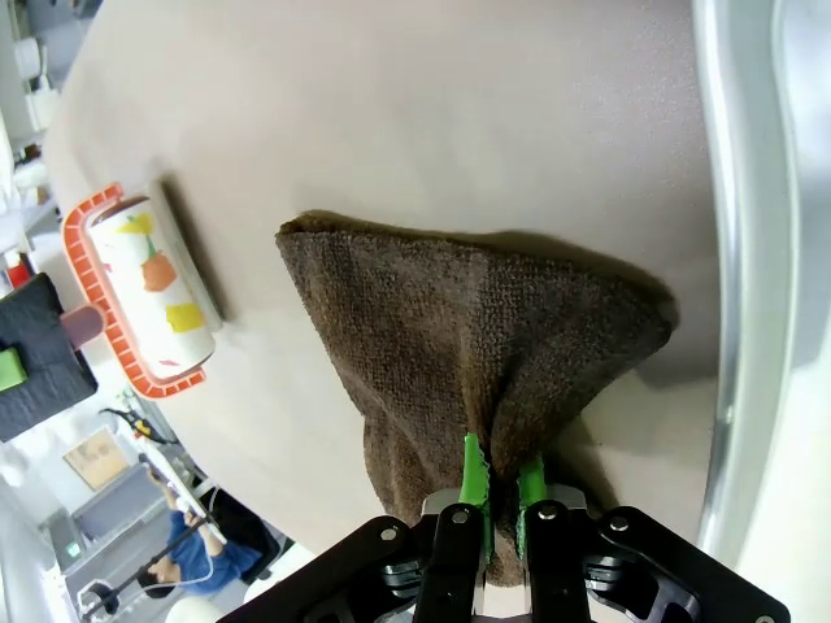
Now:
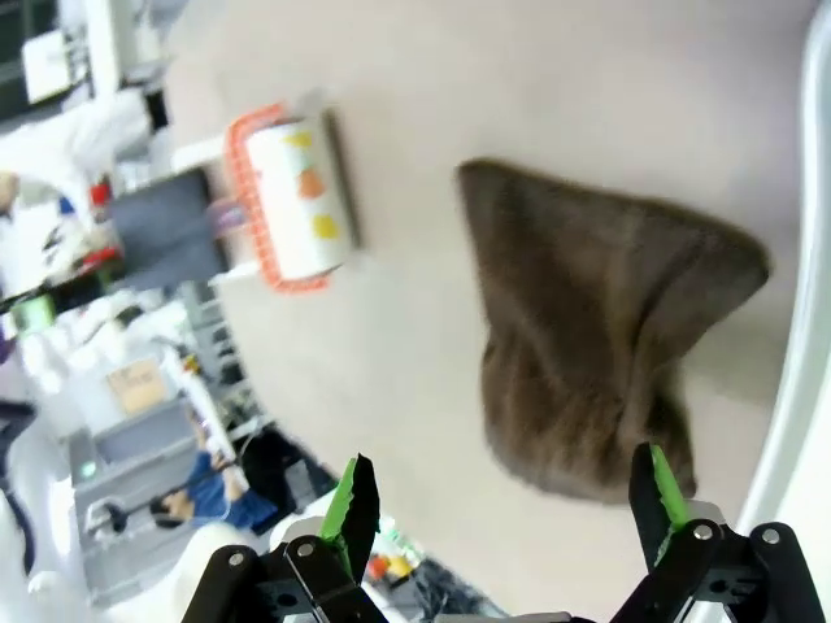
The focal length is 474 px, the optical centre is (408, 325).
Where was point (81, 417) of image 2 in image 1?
[54, 498]
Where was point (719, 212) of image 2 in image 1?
[589, 246]
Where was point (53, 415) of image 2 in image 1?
[27, 504]
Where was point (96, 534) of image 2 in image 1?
[91, 618]
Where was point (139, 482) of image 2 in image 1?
[125, 553]
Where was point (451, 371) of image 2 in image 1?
[345, 444]
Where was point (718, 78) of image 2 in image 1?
[555, 60]
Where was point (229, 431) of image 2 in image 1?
[194, 488]
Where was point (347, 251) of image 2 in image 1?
[217, 331]
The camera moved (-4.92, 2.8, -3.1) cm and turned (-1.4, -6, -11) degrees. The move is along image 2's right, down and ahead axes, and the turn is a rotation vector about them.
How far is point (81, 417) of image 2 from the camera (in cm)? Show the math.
In image 1: (54, 498)
Lens distortion: too large to triangulate
Depth ≈ 394.8 cm
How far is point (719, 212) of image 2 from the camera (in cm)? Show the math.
In image 1: (589, 246)
Lens distortion: too large to triangulate
Depth ≈ 14.1 cm
